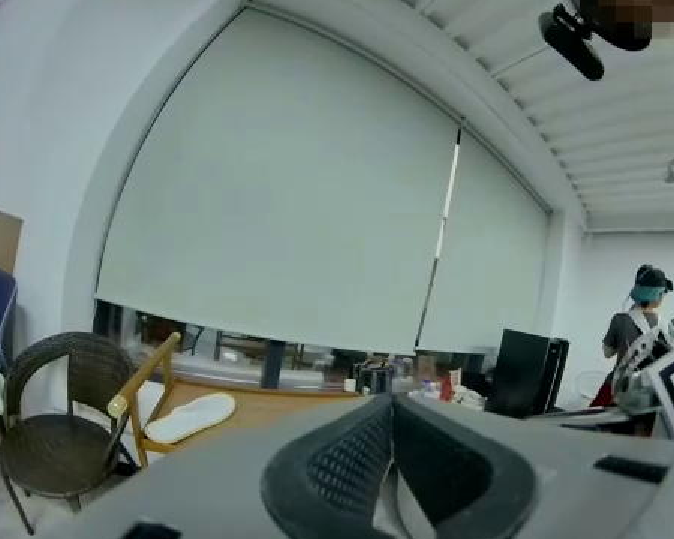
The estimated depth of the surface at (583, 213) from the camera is 202 centimeters.
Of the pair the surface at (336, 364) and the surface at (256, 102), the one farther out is the surface at (336, 364).
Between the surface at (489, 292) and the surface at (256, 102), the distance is 207 centimeters.
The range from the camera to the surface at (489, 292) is 161 centimeters.
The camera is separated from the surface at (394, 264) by 129 centimeters.
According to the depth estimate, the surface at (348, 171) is 120 centimeters from the camera.
